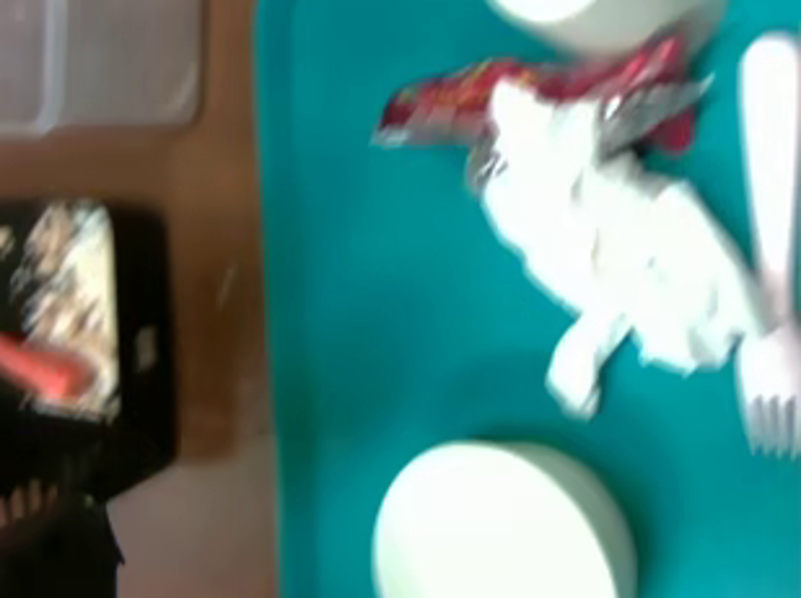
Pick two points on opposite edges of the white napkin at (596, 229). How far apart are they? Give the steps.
True span ~ 7.5 cm
Endpoints: (524, 258), (694, 192)
Apparent span = sqrt((694 - 524)**2 + (258 - 192)**2) = 182 px
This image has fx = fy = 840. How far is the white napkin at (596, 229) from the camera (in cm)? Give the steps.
Depth = focal length * true span / apparent span = 840 * 7.5 / 182 = 34.6 cm
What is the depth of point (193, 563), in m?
0.53
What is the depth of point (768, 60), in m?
0.32
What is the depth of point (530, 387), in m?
0.39
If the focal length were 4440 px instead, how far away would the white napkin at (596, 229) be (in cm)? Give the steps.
Depth = focal length * true span / apparent span = 4440 * 7.5 / 182 = 183.0 cm
